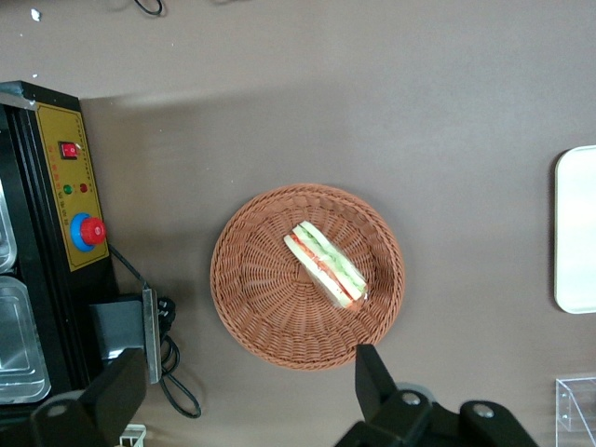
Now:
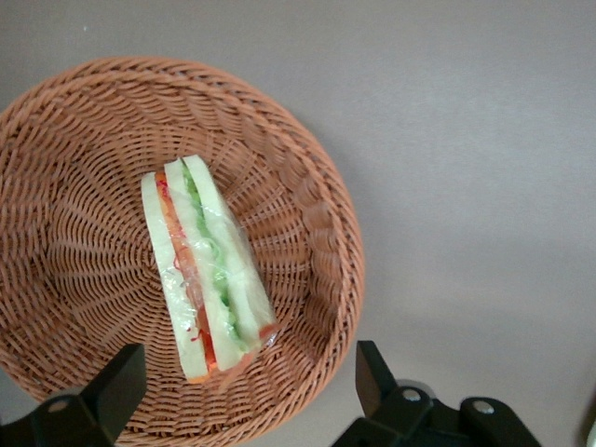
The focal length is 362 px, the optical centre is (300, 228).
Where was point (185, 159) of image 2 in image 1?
[301, 224]
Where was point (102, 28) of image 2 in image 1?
[240, 178]
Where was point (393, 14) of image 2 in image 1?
[370, 125]
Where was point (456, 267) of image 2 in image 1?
[446, 229]
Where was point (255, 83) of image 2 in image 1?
[316, 177]
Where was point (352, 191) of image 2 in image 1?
[379, 210]
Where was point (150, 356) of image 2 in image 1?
[307, 326]
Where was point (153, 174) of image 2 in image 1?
[288, 235]
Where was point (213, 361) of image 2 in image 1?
[352, 299]
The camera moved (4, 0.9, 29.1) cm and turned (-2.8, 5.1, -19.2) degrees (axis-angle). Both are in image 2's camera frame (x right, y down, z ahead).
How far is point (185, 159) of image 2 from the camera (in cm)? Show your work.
In image 1: (301, 224)
Lens distortion: small
With the camera's turn undone = (301, 224) rotated by (2.8, -5.1, 19.2) degrees = (273, 202)
Parallax in x = 273 - 185 = 88 px
Pixels from centre = 273 - 300 = -27 px
Depth = (focal length * move right - pixels from centre * move ahead) / parallax = (362 * 4 - (-27) * 29.1) / 88 = (1448 - (-785.7)) / 88 = 2233.7 / 88 = 25.4 cm
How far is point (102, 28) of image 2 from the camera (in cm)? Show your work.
In image 1: (240, 178)
Lens distortion: small
With the camera's turn undone = (240, 178) rotated by (2.8, -5.1, 19.2) degrees = (230, 136)
Parallax in x = 230 - 102 = 128 px
Pixels from centre = 230 - 300 = -70 px
Depth = (focal length * move right - pixels from centre * move ahead) / parallax = (362 * 4 - (-70) * 29.1) / 128 = (1448 - (-2037)) / 128 = 3485 / 128 = 27.2 cm
